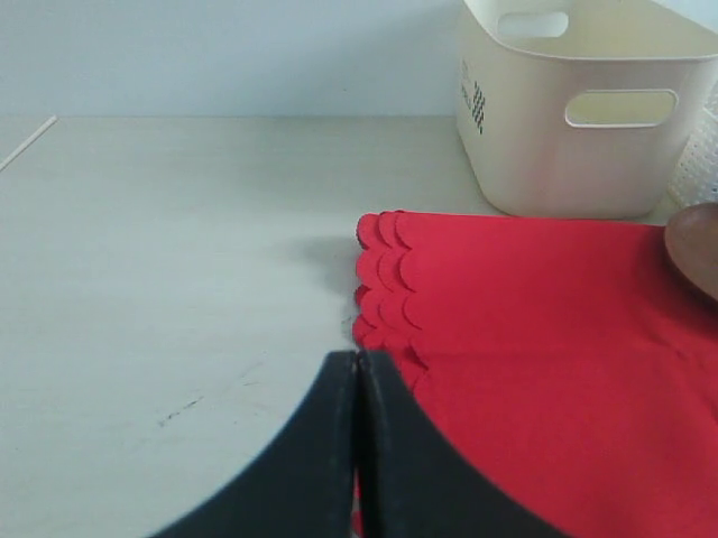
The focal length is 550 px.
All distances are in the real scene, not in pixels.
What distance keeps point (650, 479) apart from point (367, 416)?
9.98 inches

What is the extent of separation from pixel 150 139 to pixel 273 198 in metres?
0.197

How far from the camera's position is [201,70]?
63.3 centimetres

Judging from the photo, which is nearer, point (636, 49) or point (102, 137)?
point (636, 49)

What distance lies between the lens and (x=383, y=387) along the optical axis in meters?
0.098

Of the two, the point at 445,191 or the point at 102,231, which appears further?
the point at 445,191

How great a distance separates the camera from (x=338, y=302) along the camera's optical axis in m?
0.395

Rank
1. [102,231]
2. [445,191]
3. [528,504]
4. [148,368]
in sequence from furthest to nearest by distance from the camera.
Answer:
[445,191]
[102,231]
[148,368]
[528,504]

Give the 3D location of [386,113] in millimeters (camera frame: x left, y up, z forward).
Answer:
(-35, 157, 664)

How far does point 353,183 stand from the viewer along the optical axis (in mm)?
534

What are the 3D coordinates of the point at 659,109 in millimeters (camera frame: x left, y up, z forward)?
(-238, 106, 439)

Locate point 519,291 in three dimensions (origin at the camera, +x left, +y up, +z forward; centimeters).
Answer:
(-11.5, -3.4, 39.2)

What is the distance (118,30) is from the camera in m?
0.609

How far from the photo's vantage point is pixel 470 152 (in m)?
0.540

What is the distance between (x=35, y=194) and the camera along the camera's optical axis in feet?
1.706

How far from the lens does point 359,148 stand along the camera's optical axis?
1.960 ft

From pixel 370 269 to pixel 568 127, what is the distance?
183 millimetres

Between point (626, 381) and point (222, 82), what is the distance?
518mm

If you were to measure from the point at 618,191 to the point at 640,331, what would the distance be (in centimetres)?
14.0

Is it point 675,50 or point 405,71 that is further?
point 405,71

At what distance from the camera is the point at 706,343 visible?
0.352 m

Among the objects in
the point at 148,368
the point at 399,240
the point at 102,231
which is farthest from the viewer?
the point at 102,231

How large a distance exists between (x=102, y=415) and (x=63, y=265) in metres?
0.163
